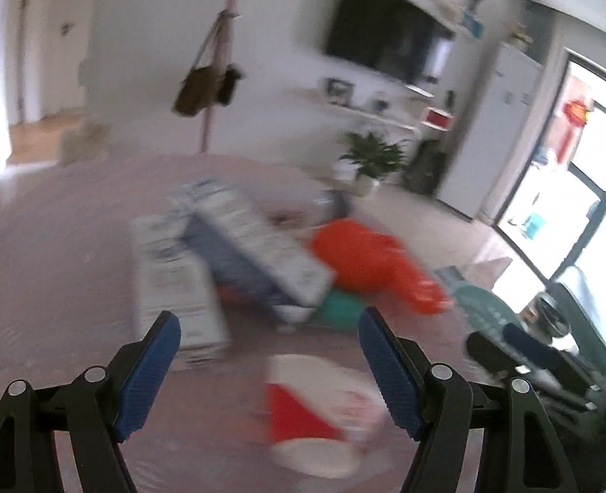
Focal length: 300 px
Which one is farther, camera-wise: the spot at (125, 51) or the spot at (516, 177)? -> The spot at (516, 177).
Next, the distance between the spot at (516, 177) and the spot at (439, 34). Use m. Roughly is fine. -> 1.6 m.
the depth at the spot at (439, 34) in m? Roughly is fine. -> 1.6 m.
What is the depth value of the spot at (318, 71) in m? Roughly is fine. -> 1.6 m.
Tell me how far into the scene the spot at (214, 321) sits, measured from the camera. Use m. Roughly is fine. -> 0.2 m.
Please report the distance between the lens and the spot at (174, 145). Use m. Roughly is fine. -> 1.5 m.
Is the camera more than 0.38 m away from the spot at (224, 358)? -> No.
